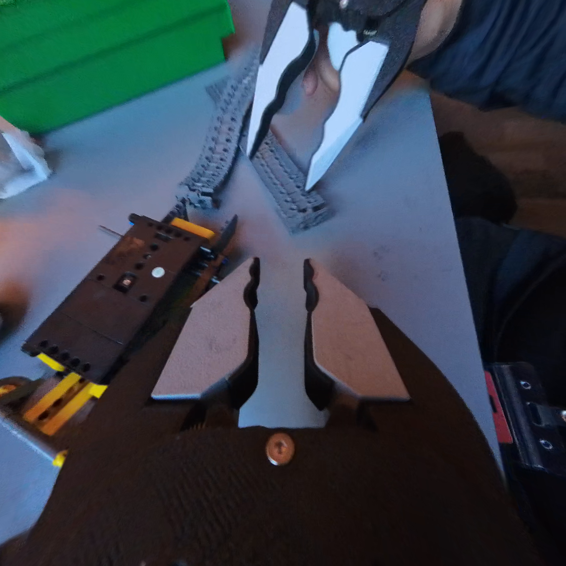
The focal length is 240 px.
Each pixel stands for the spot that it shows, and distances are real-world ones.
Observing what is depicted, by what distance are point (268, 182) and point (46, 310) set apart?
0.234 meters

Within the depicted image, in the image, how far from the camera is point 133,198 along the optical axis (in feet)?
0.818

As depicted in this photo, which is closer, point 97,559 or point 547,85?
point 97,559

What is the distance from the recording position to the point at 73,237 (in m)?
0.239

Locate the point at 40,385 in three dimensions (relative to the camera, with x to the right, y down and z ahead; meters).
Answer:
(-0.152, 0.064, 0.149)

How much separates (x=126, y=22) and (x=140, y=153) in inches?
4.82

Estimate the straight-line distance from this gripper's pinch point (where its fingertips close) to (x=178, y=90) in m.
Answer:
0.306

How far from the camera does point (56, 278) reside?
8.84 inches

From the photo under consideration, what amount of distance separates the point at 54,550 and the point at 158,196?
26.3 centimetres

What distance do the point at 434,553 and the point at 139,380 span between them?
73 millimetres

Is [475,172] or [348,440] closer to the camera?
[348,440]

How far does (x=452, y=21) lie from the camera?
19.0 centimetres

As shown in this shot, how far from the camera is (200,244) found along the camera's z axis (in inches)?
6.57

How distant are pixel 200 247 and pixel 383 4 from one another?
0.621 ft

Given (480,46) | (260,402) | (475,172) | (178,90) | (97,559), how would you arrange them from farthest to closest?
(475,172)
(178,90)
(480,46)
(260,402)
(97,559)

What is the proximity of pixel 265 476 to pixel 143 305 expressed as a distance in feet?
0.435

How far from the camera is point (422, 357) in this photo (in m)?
0.074

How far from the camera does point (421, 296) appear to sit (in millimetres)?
185

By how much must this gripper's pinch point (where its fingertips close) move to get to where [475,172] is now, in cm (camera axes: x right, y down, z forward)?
(40.6, -22.0, 35.0)

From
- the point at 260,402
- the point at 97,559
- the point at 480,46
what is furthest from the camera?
the point at 480,46

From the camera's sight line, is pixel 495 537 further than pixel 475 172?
No

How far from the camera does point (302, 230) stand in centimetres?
21.5

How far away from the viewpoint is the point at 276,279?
0.665 feet

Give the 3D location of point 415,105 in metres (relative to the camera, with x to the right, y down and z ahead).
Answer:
(0.142, -0.190, 0.254)

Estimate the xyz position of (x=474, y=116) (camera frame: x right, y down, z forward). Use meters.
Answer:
(0.888, -0.773, 1.101)

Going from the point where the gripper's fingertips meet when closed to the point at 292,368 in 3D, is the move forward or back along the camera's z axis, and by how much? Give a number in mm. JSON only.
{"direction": "forward", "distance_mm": 25}

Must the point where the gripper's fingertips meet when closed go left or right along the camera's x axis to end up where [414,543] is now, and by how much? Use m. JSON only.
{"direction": "right", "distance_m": 0.022}
